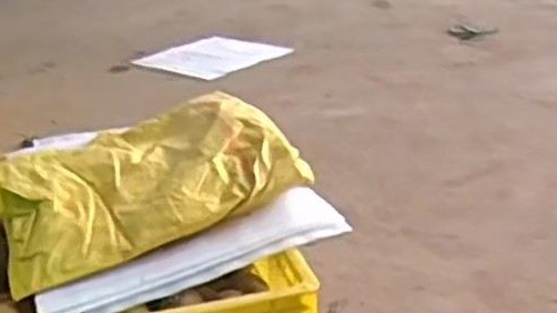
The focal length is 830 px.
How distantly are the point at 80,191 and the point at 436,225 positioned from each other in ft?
2.336

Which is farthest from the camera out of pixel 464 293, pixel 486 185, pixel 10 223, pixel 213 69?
pixel 213 69

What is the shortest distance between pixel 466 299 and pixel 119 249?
588 mm

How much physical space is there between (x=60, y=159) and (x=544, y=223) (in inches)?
34.42

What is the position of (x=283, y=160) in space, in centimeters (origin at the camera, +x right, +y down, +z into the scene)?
(0.6, 0.4, 96.3)

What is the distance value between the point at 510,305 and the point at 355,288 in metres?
0.239

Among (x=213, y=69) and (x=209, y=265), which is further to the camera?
(x=213, y=69)

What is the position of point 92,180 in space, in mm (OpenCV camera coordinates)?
(-236, 30, 1049)

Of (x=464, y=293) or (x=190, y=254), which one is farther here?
(x=464, y=293)

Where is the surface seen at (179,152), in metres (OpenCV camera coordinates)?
(-0.127, -0.005, 1.061)

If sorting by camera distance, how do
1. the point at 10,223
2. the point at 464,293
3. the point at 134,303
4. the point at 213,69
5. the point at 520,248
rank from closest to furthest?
the point at 134,303 < the point at 10,223 < the point at 464,293 < the point at 520,248 < the point at 213,69

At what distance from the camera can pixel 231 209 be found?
0.934 m

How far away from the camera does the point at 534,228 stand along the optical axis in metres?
1.495

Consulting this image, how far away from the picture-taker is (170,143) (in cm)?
109.4

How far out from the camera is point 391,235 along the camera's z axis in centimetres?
143.4

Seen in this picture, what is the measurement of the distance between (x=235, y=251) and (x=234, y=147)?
160mm

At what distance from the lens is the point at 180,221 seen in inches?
36.30

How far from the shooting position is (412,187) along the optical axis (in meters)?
1.644

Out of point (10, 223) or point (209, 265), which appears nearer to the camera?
point (209, 265)

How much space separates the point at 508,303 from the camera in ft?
4.033

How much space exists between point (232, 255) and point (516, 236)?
0.754 meters

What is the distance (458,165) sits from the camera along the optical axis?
1.703 metres

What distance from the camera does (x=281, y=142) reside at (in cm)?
99.6
